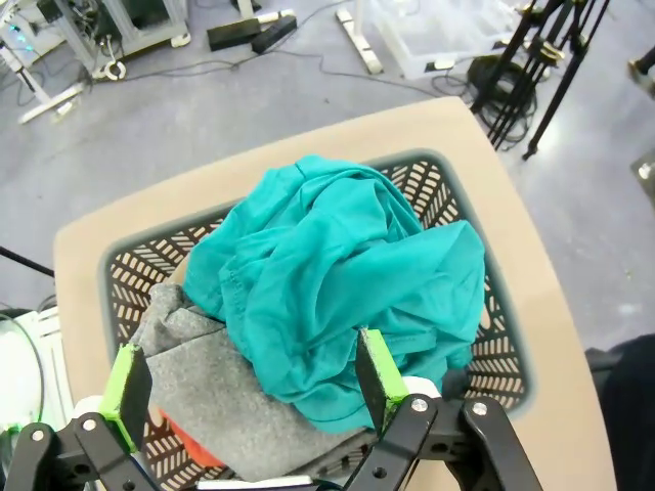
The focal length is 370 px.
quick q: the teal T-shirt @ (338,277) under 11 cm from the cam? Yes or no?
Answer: No
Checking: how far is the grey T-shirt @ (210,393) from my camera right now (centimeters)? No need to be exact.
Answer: Roughly 21 cm
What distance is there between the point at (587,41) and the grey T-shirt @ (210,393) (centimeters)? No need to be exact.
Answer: Roughly 114 cm
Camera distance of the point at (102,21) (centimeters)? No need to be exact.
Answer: Roughly 140 cm
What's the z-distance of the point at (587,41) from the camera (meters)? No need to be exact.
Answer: Roughly 0.71 m
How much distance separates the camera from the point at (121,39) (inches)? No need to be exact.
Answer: Roughly 58 in
